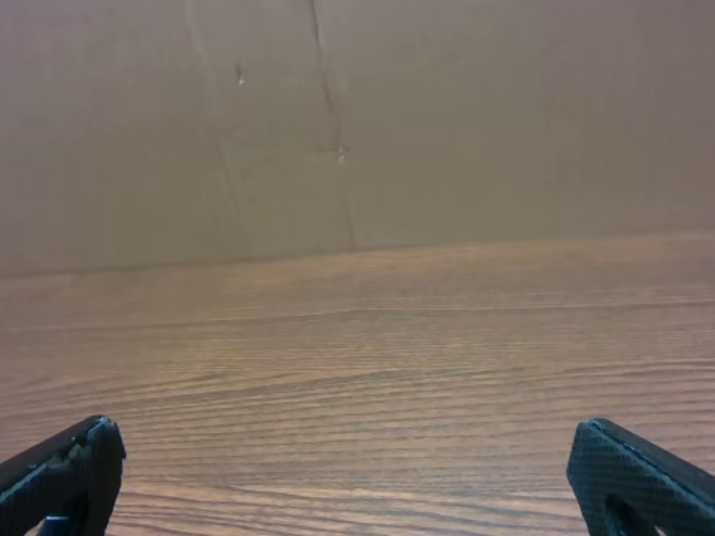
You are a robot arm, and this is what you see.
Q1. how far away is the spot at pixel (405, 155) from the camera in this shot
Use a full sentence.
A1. In this image, the depth of the spot at pixel (405, 155) is roughly 0.582 metres.

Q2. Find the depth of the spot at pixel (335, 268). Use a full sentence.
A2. The distance between the camera and the spot at pixel (335, 268) comes out to 0.610 metres.

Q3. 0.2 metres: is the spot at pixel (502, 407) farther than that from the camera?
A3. Yes

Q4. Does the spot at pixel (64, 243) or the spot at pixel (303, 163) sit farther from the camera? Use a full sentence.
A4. Of the two, the spot at pixel (64, 243) and the spot at pixel (303, 163), the farther is the spot at pixel (64, 243).

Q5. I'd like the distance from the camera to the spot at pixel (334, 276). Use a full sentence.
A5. The distance from the camera to the spot at pixel (334, 276) is 0.592 metres.

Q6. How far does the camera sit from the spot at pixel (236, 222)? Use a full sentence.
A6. The camera is separated from the spot at pixel (236, 222) by 0.653 metres.

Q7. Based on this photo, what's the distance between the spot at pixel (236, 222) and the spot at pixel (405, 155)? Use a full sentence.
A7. From the spot at pixel (236, 222) to the spot at pixel (405, 155) it is 0.245 metres.

